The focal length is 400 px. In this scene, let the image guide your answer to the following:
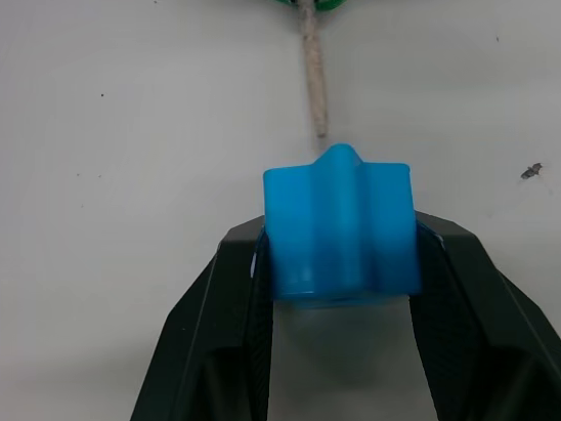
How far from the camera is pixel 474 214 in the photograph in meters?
0.104

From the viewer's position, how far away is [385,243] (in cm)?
7.9

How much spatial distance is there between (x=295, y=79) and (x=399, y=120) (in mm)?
33

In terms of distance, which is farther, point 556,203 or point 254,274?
point 556,203

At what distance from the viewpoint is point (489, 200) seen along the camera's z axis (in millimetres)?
106

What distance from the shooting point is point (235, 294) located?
66 millimetres

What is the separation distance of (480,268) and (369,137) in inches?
2.15

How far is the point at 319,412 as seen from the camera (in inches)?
3.37

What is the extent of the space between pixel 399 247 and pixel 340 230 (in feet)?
0.044

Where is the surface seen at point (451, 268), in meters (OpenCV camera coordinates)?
(0.029, 0.010, 0.067)

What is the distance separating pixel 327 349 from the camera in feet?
0.300

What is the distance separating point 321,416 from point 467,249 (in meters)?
0.046

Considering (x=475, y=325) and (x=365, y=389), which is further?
(x=365, y=389)

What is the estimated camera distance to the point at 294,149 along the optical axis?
11.1 cm

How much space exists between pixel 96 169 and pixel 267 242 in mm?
61

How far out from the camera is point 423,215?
0.284ft

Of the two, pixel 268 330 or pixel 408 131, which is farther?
pixel 408 131

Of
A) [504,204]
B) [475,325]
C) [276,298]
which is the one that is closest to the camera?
[475,325]

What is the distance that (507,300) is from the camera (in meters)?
0.062

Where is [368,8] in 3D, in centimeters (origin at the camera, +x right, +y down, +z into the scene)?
(2.8, -6.6, 12.6)

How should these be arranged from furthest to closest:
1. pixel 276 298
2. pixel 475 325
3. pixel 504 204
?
pixel 504 204, pixel 276 298, pixel 475 325

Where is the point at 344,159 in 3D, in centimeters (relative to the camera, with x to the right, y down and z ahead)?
(1.2, -1.0, 7.7)

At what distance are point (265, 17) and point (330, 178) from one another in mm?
76
